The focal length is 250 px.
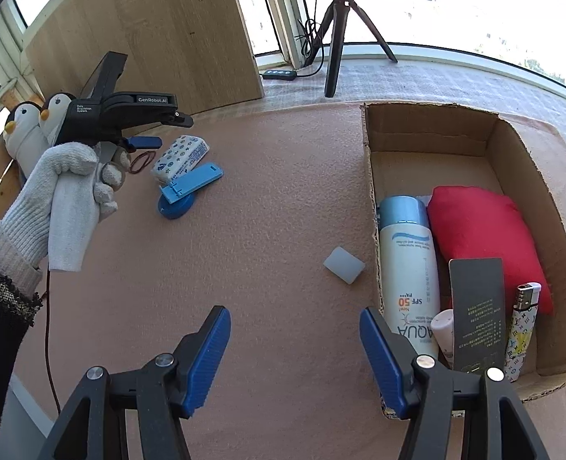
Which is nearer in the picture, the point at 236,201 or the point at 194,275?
the point at 194,275

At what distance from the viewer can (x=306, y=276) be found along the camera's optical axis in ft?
0.709

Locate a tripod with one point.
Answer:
[342,21]

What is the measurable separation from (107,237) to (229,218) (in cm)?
21.5

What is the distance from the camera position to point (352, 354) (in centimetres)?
17.4

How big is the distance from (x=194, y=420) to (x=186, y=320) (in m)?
0.098

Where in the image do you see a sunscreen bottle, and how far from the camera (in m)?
(407, 272), 0.160 m

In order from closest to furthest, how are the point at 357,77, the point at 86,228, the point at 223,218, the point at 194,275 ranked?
the point at 86,228 → the point at 194,275 → the point at 223,218 → the point at 357,77

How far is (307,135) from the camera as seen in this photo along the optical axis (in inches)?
12.14

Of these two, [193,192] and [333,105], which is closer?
[193,192]

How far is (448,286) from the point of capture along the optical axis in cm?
16.8

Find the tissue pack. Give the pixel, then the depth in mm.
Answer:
[180,157], 309 mm

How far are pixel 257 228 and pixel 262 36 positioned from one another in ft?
1.440

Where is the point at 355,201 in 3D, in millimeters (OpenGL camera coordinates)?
(70, 29, -242)

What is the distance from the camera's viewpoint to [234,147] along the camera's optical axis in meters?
0.331

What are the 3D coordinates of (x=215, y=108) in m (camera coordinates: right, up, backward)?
(-0.125, 0.222, -0.414)

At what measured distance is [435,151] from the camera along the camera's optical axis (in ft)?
0.790

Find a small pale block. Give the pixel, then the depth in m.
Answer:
(344, 265), 0.204 m

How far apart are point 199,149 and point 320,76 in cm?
25.2

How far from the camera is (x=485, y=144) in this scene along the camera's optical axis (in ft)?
0.699

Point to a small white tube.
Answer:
[445,326]

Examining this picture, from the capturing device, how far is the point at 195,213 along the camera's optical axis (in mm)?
287

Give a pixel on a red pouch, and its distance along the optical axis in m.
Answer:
(485, 235), 0.141 m
